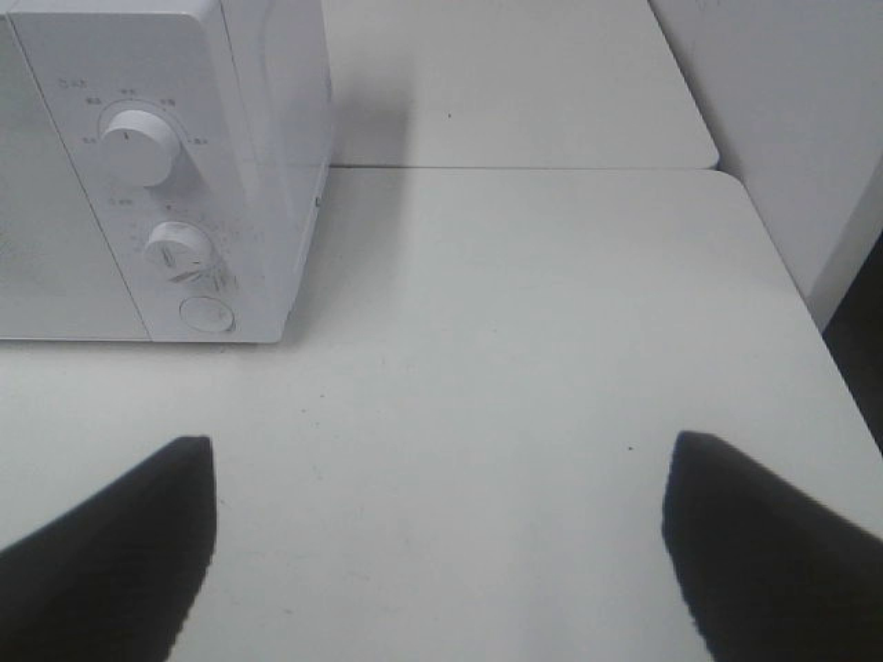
To line the gripper up with the microwave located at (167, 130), it should move 5 inches to the left and 1 inch up.
Measured at the fingertips, my distance to the round button located at (203, 313) is 15 inches.
Projected onto the approach axis, the distance from the fingertips to the microwave comes to 11 inches.
